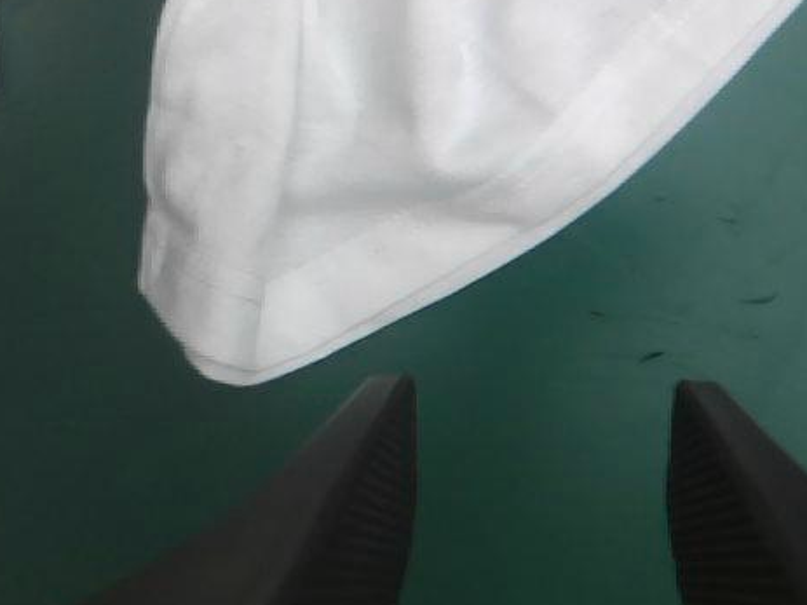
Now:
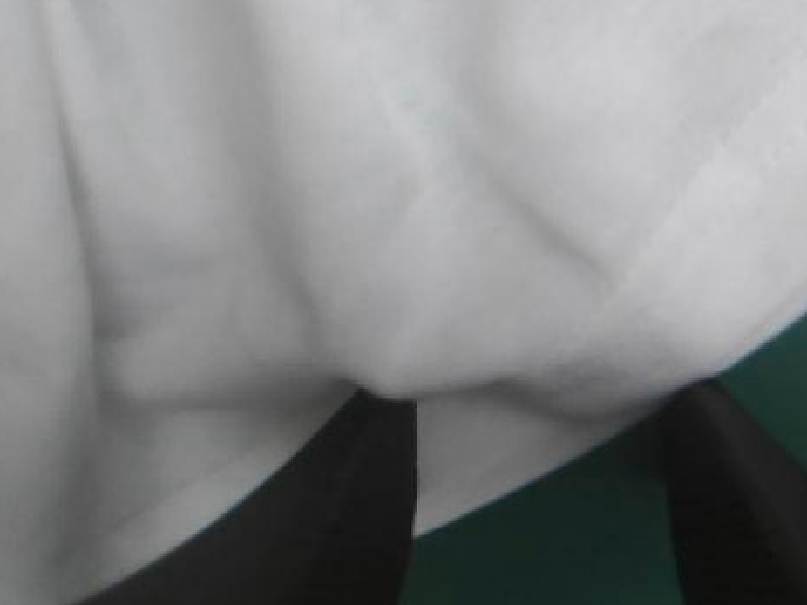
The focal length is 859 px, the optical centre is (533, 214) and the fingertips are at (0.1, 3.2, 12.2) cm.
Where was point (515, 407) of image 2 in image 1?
[496, 214]
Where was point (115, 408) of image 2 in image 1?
[286, 203]
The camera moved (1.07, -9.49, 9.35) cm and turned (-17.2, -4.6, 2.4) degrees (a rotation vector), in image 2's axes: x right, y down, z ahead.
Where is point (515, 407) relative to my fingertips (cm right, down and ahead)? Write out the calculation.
In image 1: (496, 214)
Lens distortion: small
Without the rotation = (496, 214) rotated by (17.2, 4.6, -2.4) degrees = (560, -52)
Shift in y = -52 - 407 = -459 px
Pixels from centre = -52 - 214 = -266 px
Depth = (focal length * move down - pixels from centre * move ahead) / shift = (859 * (-9.49) - (-266) * 9.35) / (-459) = (-8151.91 - (-2487.1)) / (-459) = -5664.81 / (-459) = 12.3 cm
Right of the camera = (x - centre x) * depth / focal length = (515 - 533) * 12.3 / 859 = -0.3 cm
Down from the camera = (y - centre y) * depth / focal length = (407 - 214) * 12.3 / 859 = 2.8 cm
From the fingertips = (right, down, depth) - fingertips = (-0.3, 2.8, 12.3) - (0.1, 3.2, 12.2) = (-0.4, -0.4, 0.1) cm
Between the fingers? yes
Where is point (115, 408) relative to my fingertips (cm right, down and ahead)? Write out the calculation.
In image 1: (286, 203)
Lens distortion: small
Without the rotation = (286, 203) rotated by (17.2, 4.6, -2.4) degrees = (344, -52)
Shift in y = -52 - 408 = -460 px
Pixels from centre = -52 - 214 = -266 px
Depth = (focal length * move down - pixels from centre * move ahead) / shift = (859 * (-9.49) - (-266) * 9.35) / (-460) = (-8151.91 - (-2487.1)) / (-460) = -5664.81 / (-460) = 12.3 cm
Right of the camera = (x - centre x) * depth / focal length = (115 - 533) * 12.3 / 859 = -6.0 cm
Down from the camera = (y - centre y) * depth / focal length = (408 - 214) * 12.3 / 859 = 2.8 cm
From the fingertips = (right, down, depth) - fingertips = (-6.0, 2.8, 12.3) - (0.1, 3.2, 12.2) = (-6.1, -0.4, 0.1) cm
Between the fingers? no
